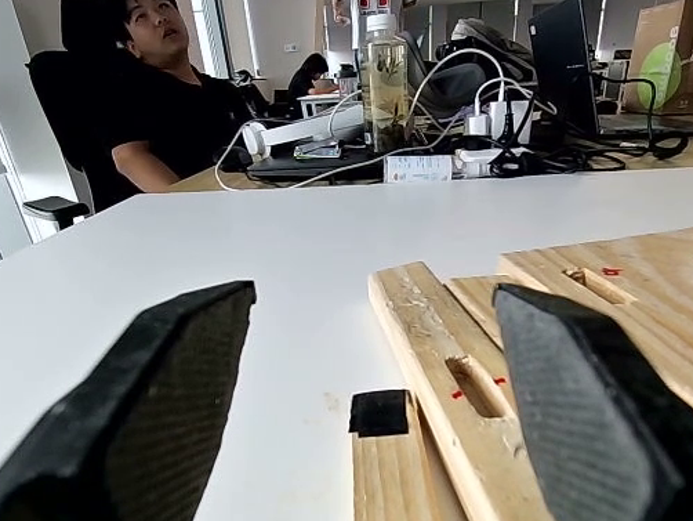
What's the camera's distance to the spot at pixel column 427, row 83? A rough figure will do.
Answer:
Approximately 662 mm
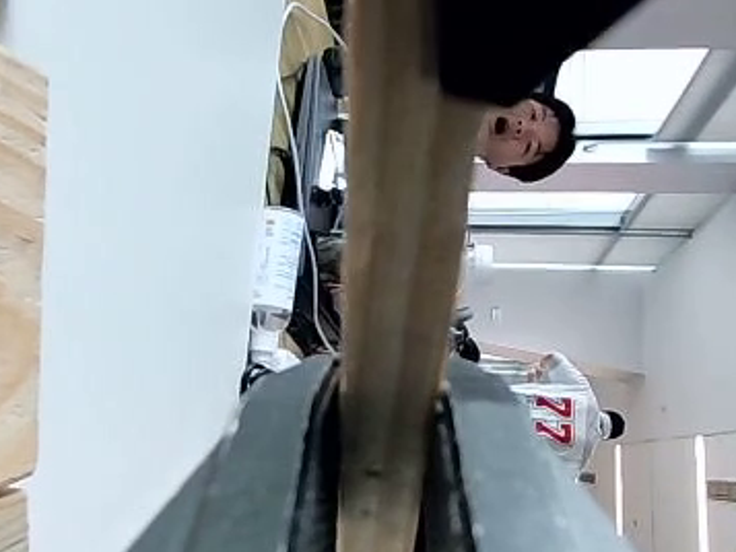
What's the camera's distance to the spot at pixel column 174, row 260? A rough figure will do.
Answer:
Approximately 376 mm
